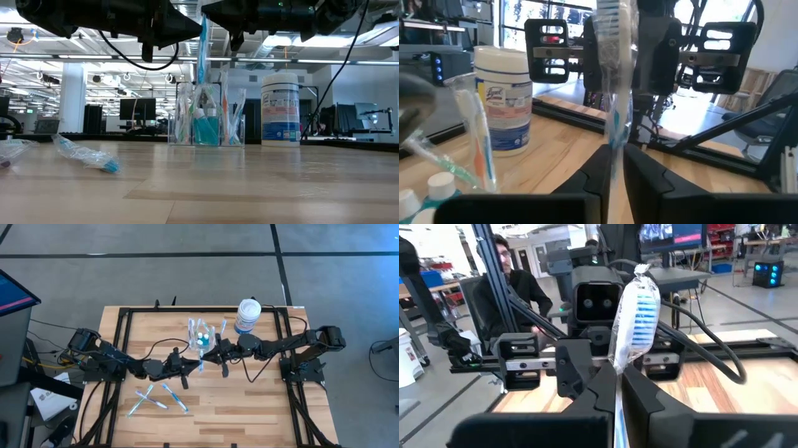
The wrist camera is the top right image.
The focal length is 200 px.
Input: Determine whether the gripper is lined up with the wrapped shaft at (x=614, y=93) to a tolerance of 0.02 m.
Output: No.
